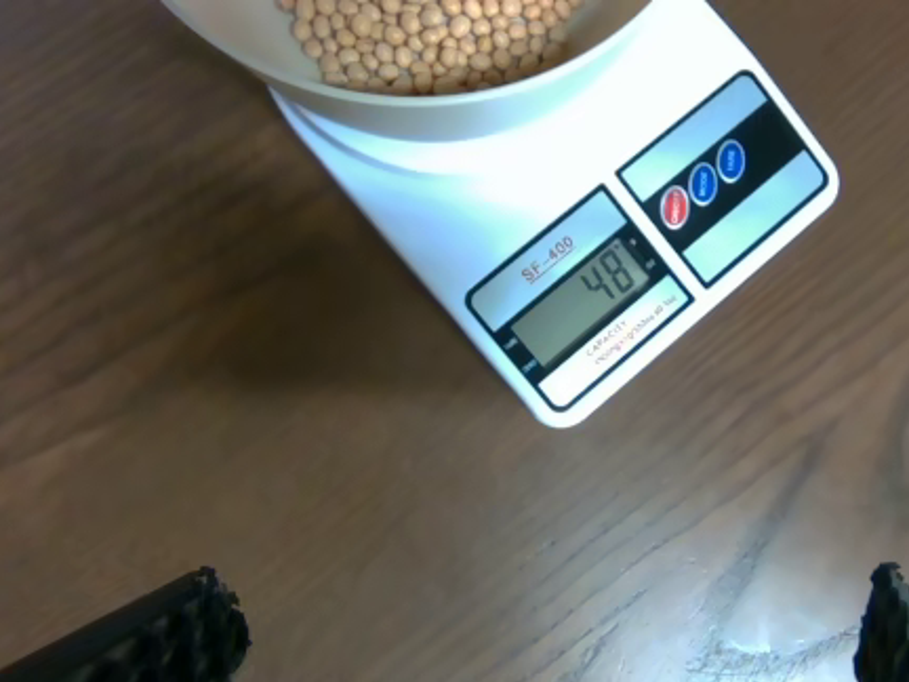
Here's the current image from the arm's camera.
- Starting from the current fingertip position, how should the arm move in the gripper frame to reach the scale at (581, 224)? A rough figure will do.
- 0 inches to the right; 0 inches up; 7 inches forward.
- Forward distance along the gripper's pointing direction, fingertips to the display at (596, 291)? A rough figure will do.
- 7 inches.
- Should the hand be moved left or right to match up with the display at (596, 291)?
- Right.
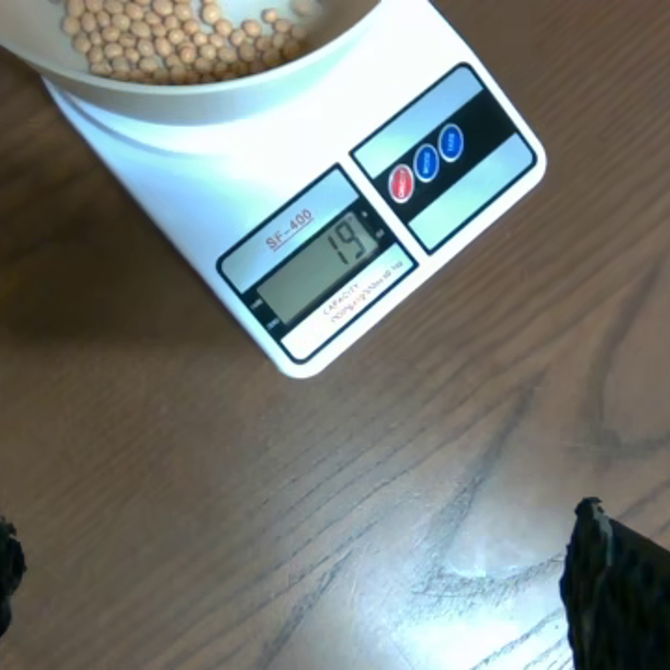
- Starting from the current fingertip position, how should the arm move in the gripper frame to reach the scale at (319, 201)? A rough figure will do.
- 0 inches to the right; 0 inches up; 7 inches forward.
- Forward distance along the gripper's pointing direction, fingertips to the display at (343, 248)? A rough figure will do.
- 7 inches.
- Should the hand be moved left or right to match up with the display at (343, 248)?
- Right.
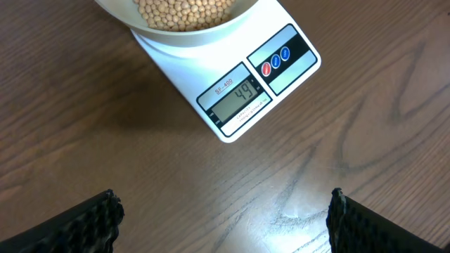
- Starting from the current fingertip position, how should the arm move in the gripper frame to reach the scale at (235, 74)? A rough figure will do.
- 0 inches to the right; 0 inches up; 7 inches forward.
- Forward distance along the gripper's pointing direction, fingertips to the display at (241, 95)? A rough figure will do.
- 7 inches.
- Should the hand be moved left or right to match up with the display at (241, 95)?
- Right.
